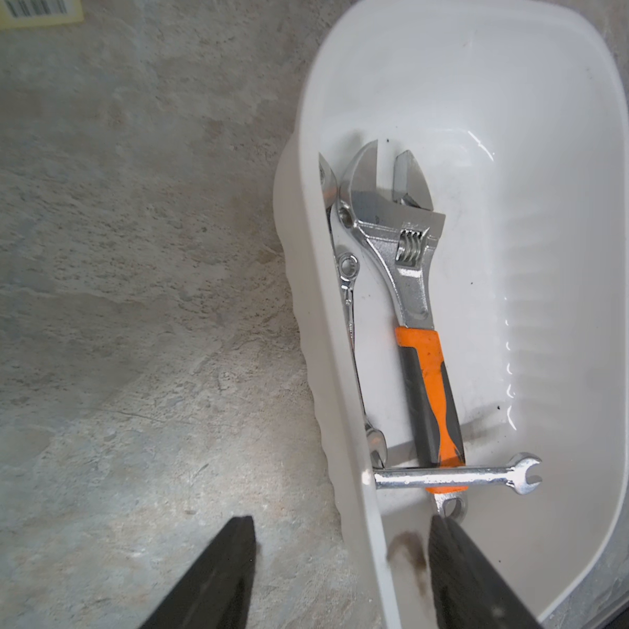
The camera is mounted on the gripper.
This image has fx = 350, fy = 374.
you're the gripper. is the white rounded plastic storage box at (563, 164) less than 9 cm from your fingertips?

no

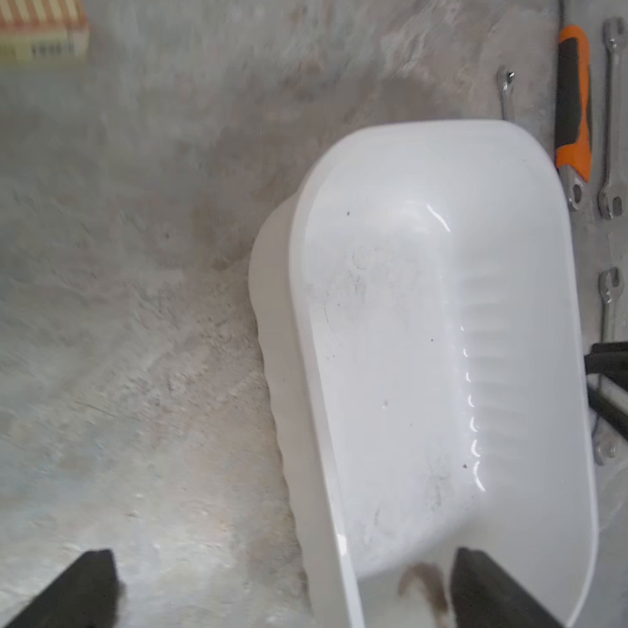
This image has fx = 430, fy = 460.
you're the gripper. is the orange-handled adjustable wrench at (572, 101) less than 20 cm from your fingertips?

no

